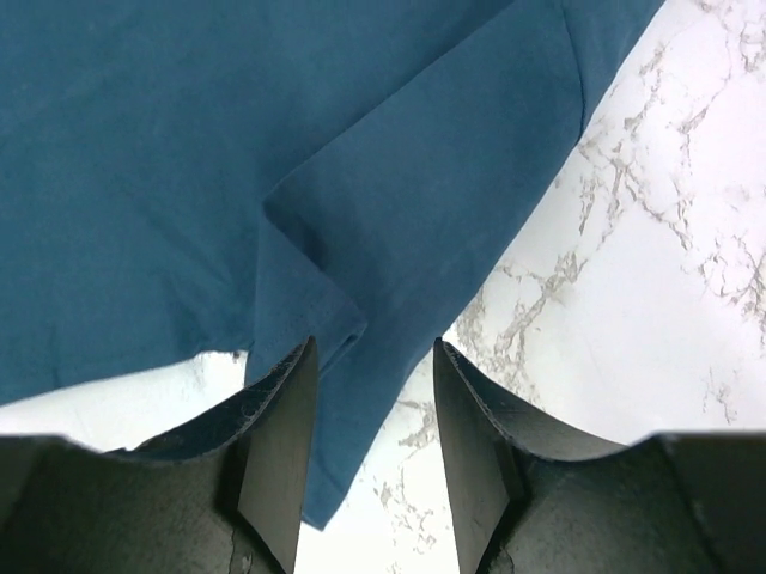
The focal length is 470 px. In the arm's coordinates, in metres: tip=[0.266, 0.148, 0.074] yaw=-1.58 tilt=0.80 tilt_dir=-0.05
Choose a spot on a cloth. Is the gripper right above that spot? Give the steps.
Cloth: pixel (254, 176)
Spot straight below the gripper: (370, 329)
Offset right in the picture ≈ -0.050 m
Offset up in the picture ≈ 0.066 m
Picture right, in the arm's axes = (cos(yaw), sin(yaw)) = (cos(-1.58), sin(-1.58)) = (-0.009, -1.000)
Picture up, in the arm's axes = (-sin(yaw), cos(yaw)) = (1.000, -0.009)
Move = offset right × picture right + offset up × picture up = -0.050 × (-0.009, -1.000) + 0.066 × (1.000, -0.009) = (0.066, 0.049) m
Target = tip + move = (0.266, 0.148) + (0.066, 0.049) = (0.332, 0.197) m
Distance to move = √(0.066² + 0.049²) = 0.082 m
Lined up (within 0.02 m)? 0.082 ≥ 0.02, so no
